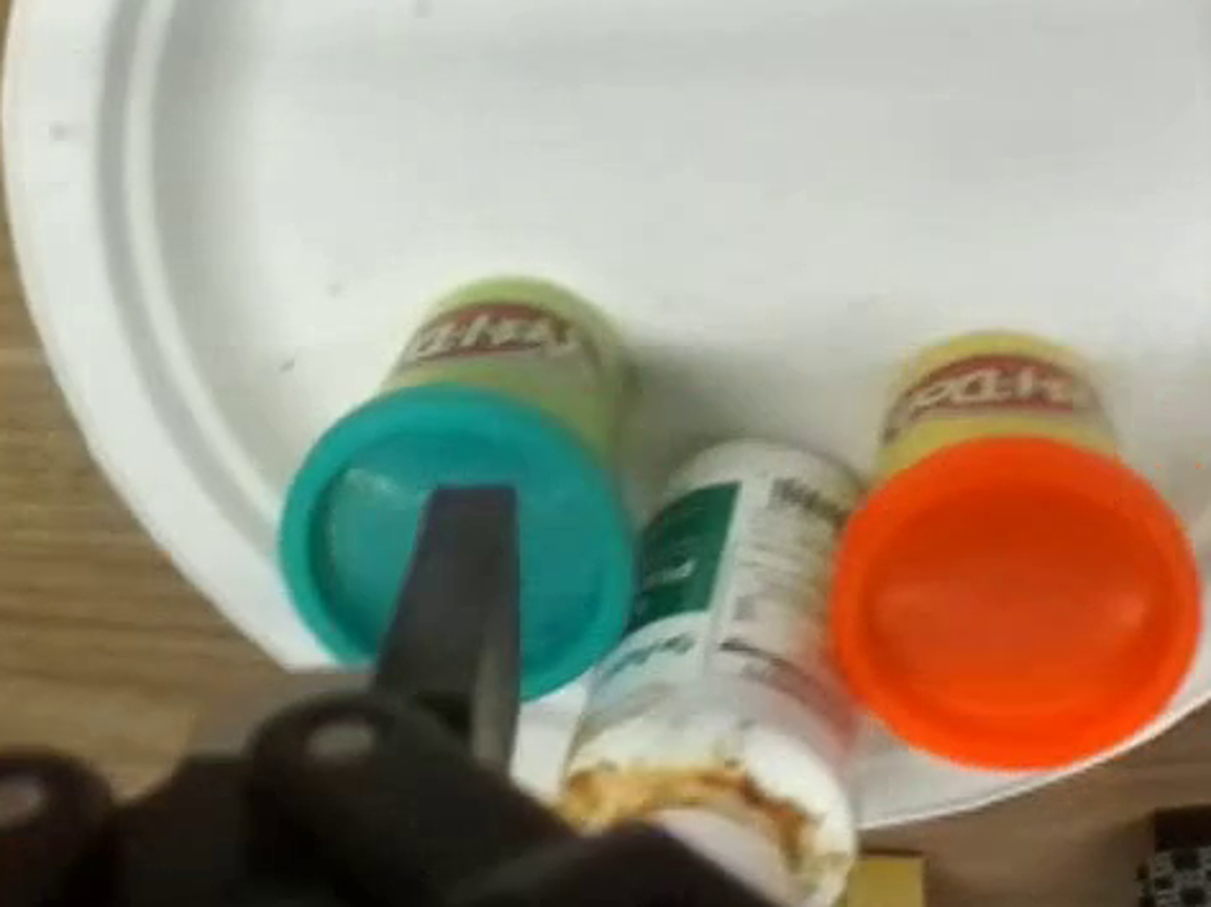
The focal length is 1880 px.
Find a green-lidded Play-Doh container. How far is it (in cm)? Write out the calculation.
Position in the image: (497, 403)
Endpoints: (315, 445), (624, 506)
Span in the image = sqrt((624 - 315)**2 + (506 - 445)**2) = 315 px
Real span ~ 4.3 cm
Distance from the camera = focal length * real span / span in the image = 1880 * 4.3 / 315 = 25.7 cm
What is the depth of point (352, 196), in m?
0.300
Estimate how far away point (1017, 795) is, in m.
0.345
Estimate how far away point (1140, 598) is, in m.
0.256
